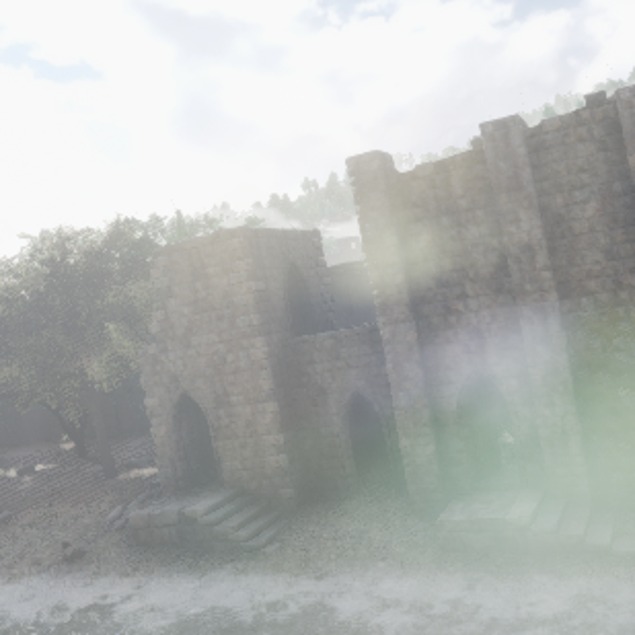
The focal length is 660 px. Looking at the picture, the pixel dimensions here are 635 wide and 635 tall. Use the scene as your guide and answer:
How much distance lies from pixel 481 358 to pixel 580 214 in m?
5.74

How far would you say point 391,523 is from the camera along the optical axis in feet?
75.2

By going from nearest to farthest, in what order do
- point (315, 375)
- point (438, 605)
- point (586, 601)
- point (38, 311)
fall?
point (586, 601) → point (438, 605) → point (315, 375) → point (38, 311)

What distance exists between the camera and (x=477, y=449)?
2236 centimetres

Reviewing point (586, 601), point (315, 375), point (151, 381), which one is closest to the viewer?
point (586, 601)

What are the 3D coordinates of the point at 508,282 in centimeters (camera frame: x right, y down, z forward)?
(631, -115, 2082)

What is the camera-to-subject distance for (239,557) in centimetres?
2354

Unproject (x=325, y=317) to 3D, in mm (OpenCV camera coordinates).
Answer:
(536, -25, 29848)

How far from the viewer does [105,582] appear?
2427 centimetres

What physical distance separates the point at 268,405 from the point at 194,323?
445 cm

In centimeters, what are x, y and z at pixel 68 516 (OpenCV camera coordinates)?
(-1005, 830, 3019)

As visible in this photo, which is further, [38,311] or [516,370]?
[38,311]

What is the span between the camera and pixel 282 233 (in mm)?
27865

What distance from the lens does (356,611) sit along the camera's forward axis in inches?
741

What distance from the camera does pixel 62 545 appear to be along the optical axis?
2685 centimetres

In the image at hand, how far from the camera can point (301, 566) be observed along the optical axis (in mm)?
22057

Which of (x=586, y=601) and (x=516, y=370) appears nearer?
(x=586, y=601)

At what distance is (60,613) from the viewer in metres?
23.2

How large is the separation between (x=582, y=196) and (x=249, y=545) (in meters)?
16.2

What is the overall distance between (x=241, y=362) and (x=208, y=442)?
15.8 ft

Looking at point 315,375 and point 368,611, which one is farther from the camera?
point 315,375

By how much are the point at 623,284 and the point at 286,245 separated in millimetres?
14030

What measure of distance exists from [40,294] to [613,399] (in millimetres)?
25225
